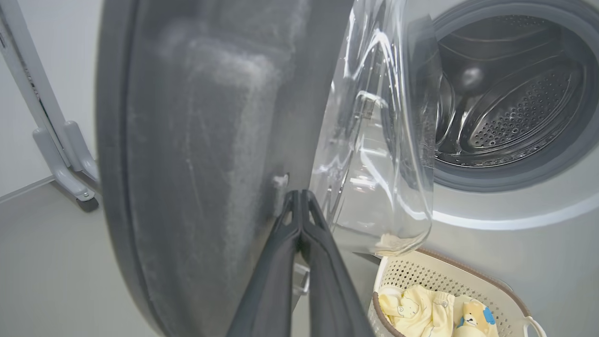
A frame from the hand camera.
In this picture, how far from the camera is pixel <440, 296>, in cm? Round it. ~50 cm.
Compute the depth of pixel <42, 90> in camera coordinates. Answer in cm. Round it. ~67 cm.
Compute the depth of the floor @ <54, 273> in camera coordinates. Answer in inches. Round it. ~21 in.
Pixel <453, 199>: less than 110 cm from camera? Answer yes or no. Yes.
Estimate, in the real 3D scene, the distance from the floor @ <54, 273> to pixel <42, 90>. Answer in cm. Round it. ~56 cm.
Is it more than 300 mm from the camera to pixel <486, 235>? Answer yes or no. Yes.
